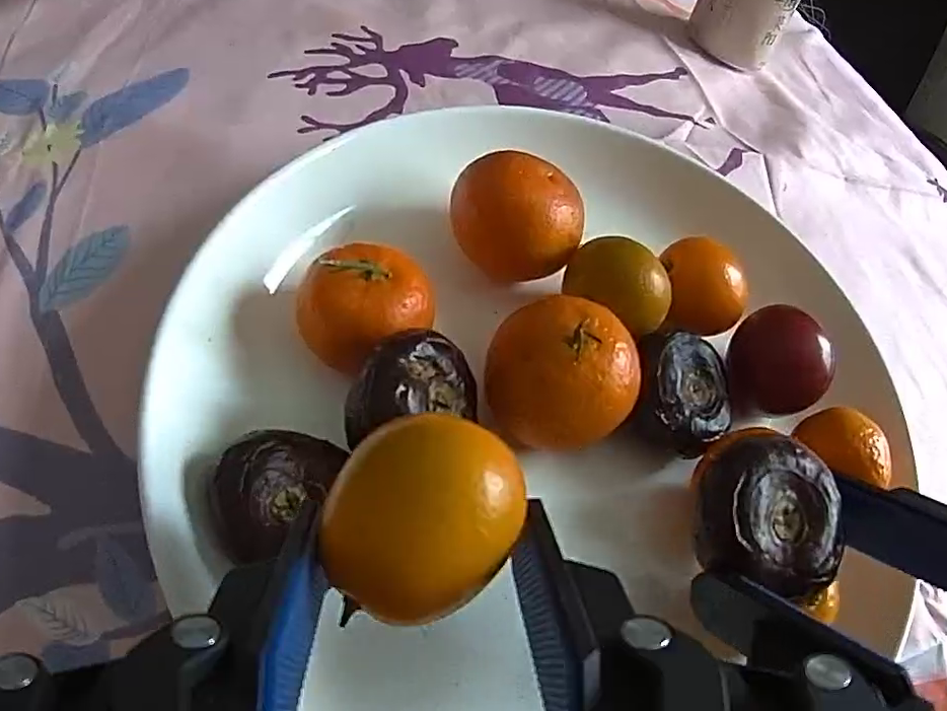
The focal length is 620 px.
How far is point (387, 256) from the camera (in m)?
0.180
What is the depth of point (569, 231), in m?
0.196
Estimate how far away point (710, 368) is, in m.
0.186
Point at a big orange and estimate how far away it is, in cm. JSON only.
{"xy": [561, 360], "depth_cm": 16.3}
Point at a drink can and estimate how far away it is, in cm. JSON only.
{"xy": [747, 3], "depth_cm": 32.0}
